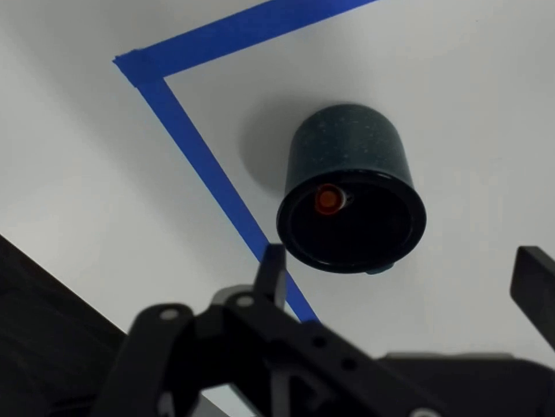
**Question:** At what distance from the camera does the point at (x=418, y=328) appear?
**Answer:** 529 millimeters.

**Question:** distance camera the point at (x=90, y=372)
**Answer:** 2432 millimeters.

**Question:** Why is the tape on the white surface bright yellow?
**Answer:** The tape on the white surface is actually blue, not yellow.

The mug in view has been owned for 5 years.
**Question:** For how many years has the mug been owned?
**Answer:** The mug has been owned for 5 years.

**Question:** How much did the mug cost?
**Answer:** The photo can't show that.

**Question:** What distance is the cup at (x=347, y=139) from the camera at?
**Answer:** 290 millimeters.

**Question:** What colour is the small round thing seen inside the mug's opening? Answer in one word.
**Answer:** Orange

